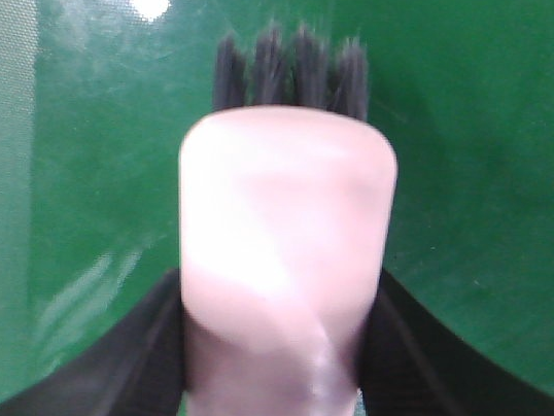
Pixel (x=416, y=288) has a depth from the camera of 8.7 inches.
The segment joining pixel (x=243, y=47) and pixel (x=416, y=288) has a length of 4.9 inches.
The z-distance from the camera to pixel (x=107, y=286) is 8.8 inches.
